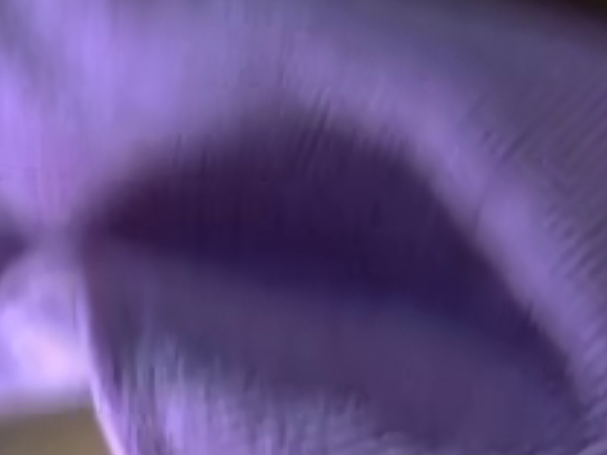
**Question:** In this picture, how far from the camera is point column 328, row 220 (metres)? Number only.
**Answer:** 0.142

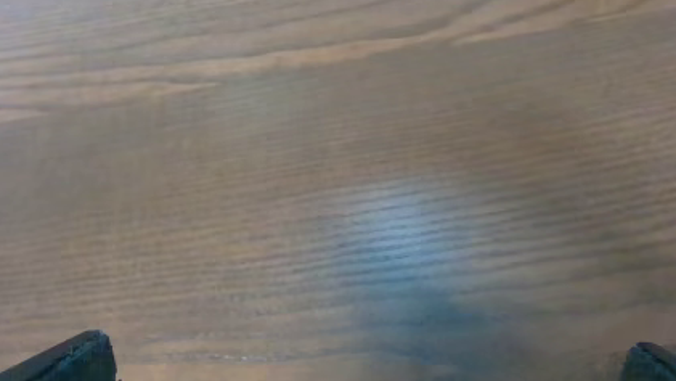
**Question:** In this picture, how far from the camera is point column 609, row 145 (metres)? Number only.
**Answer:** 0.232

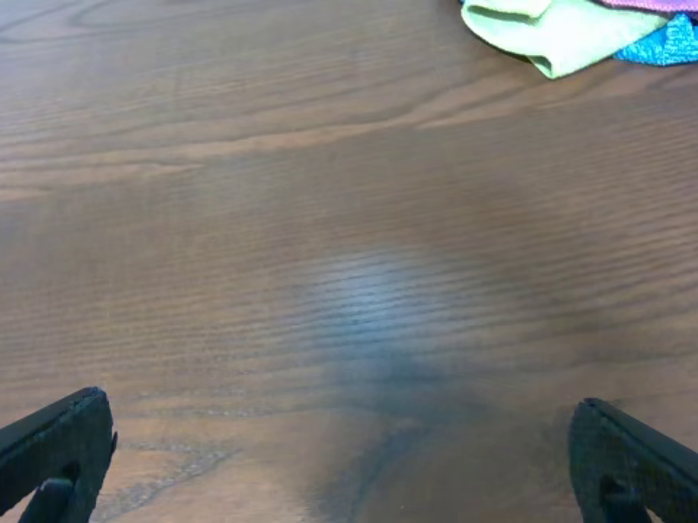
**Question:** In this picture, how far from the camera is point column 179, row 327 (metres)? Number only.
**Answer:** 0.232

